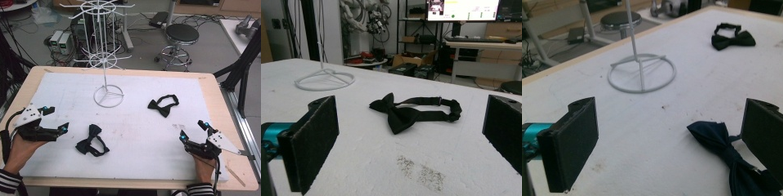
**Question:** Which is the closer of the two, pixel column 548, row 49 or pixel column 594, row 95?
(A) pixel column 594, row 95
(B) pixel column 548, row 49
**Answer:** A

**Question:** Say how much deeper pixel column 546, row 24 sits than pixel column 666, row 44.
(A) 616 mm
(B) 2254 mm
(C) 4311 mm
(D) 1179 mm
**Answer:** D

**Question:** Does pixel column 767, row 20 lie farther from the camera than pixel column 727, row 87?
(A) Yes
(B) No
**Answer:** A

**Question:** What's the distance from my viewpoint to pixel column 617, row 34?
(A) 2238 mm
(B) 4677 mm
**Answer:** A

